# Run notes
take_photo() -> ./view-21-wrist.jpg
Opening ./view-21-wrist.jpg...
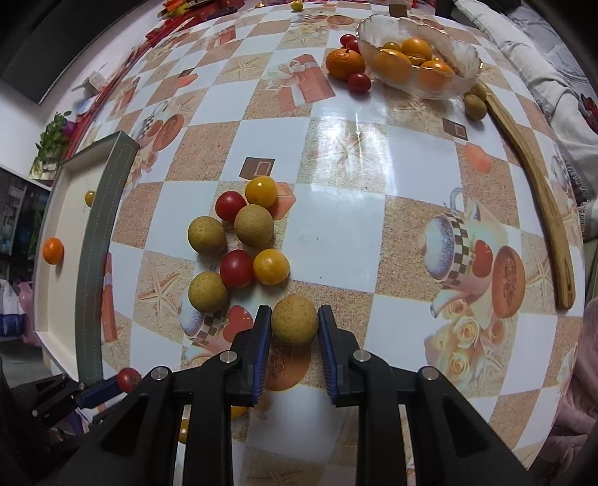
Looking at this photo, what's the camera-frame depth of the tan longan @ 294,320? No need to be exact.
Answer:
109 millimeters
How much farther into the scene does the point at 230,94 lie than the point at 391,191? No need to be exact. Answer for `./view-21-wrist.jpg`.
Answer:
50 millimeters
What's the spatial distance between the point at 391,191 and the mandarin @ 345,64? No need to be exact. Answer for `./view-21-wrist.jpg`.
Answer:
128 millimeters
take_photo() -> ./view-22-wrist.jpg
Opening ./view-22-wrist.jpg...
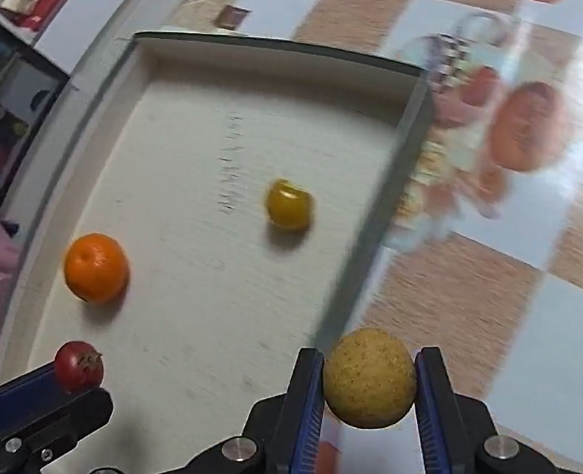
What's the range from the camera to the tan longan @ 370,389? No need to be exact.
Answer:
106 millimeters
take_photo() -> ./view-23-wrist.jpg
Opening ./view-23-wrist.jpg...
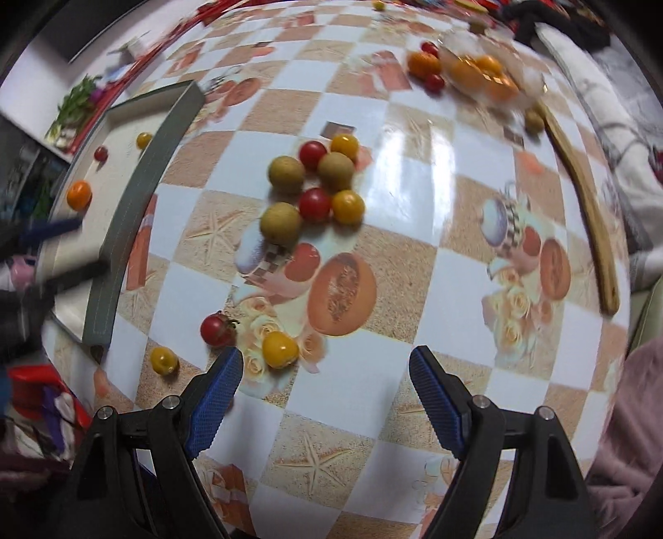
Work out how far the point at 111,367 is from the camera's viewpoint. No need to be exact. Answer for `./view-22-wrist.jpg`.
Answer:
242 millimeters
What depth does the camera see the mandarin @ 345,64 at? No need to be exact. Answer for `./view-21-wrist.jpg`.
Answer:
148 millimeters
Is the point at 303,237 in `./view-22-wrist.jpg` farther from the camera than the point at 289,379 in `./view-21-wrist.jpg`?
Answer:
yes
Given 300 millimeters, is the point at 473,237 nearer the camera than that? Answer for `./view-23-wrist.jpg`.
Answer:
yes
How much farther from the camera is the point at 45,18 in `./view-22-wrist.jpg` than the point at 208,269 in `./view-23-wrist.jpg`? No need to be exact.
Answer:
991 millimeters
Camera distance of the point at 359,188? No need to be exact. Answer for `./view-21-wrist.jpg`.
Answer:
147 millimeters
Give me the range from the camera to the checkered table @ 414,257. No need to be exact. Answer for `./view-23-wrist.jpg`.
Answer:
158 millimeters
